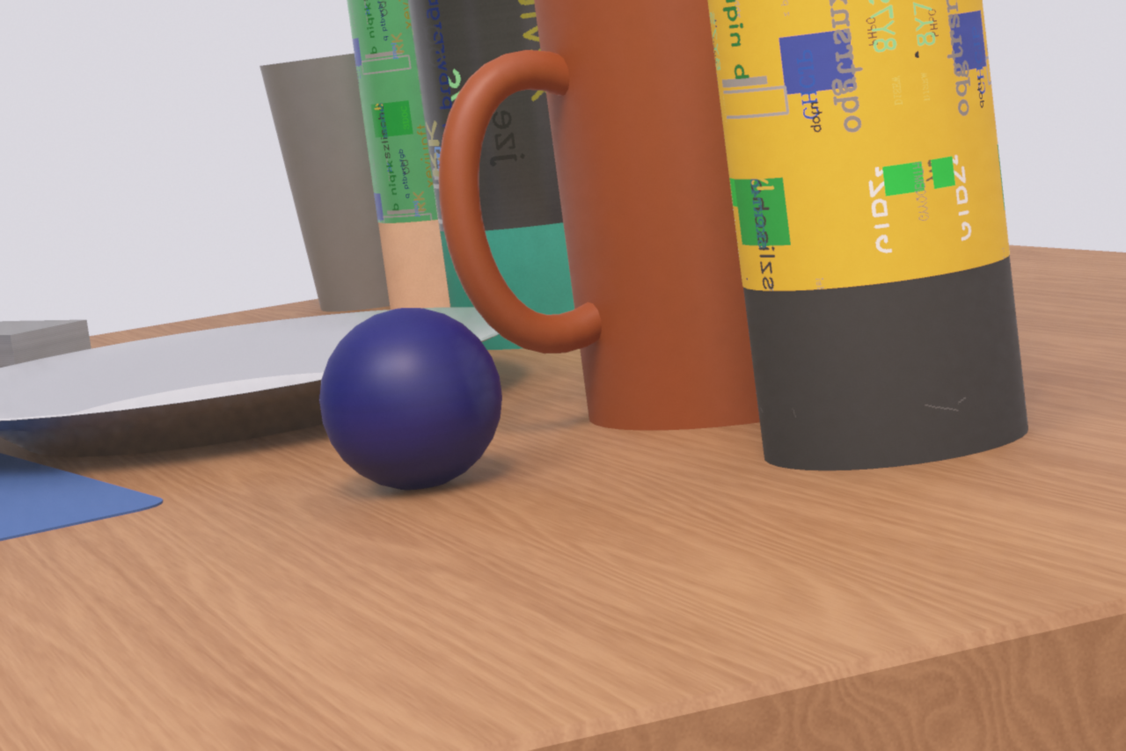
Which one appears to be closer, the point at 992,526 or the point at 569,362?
the point at 992,526

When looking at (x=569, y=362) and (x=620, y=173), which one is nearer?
(x=620, y=173)

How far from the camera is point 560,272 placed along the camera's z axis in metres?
0.847

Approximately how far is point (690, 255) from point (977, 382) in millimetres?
101

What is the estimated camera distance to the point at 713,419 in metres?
0.642

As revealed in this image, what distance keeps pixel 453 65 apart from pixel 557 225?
63 mm

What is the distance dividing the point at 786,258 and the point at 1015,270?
349 mm

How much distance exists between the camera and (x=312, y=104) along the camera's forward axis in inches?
40.93

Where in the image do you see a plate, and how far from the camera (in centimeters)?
(180, 380), 83.4 centimeters

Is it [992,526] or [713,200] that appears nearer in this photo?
[992,526]

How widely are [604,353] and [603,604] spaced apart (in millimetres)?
201

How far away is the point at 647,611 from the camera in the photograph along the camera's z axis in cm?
45.3

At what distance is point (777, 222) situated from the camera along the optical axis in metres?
0.560

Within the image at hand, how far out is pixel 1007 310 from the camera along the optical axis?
1.866 ft

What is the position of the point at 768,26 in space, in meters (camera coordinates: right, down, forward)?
(0.044, -0.075, 0.552)

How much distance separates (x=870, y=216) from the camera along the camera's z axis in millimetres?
550

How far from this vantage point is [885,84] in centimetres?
54.7

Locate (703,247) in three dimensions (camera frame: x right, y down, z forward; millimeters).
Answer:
(35, -32, 636)
